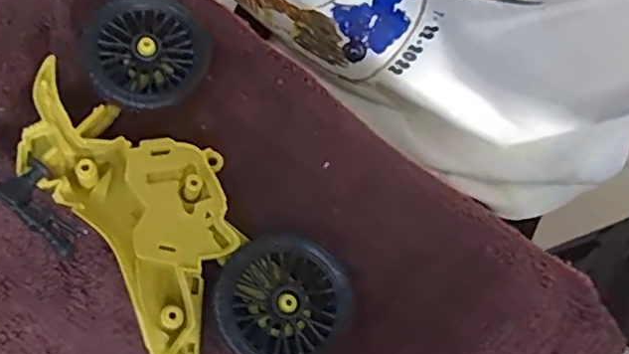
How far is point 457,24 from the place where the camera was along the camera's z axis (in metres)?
0.259

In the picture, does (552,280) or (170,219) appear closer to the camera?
(170,219)

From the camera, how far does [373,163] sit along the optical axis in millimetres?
190

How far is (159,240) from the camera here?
0.526ft

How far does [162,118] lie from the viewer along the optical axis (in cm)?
17.9

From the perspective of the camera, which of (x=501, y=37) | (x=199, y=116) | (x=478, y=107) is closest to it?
(x=199, y=116)

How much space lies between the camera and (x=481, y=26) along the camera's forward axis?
253 millimetres

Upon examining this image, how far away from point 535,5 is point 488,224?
8.4 cm

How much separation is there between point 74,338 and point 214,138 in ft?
0.236

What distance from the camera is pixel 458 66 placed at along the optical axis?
270 millimetres

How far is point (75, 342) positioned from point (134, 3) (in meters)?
0.103

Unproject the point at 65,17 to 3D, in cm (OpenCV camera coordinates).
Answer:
(-8.1, -5.2, 18.5)

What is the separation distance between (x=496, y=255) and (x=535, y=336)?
0.026 m

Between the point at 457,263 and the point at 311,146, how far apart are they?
0.184 feet

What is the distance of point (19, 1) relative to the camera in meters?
0.184

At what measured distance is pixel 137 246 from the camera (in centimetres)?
15.8

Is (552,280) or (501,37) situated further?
(501,37)

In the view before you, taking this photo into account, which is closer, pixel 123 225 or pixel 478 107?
pixel 123 225

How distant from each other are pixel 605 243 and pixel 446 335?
1.949 ft

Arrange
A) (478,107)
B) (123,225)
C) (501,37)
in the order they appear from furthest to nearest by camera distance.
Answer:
1. (478,107)
2. (501,37)
3. (123,225)

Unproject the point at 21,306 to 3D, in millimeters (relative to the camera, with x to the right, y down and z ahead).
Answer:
(-83, 37, 156)

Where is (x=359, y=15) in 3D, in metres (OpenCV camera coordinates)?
(0.018, -0.071, 0.278)

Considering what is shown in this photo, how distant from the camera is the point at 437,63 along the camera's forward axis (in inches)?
10.83
